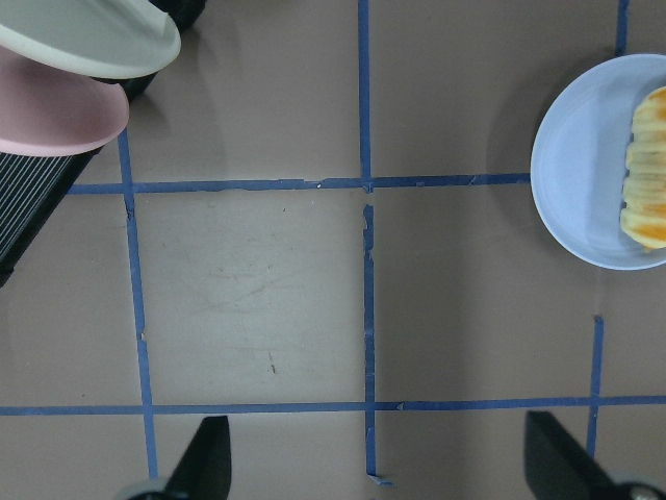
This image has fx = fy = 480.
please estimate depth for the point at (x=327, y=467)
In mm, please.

535

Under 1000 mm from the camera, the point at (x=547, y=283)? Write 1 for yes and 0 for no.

1

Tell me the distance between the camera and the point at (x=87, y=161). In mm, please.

480

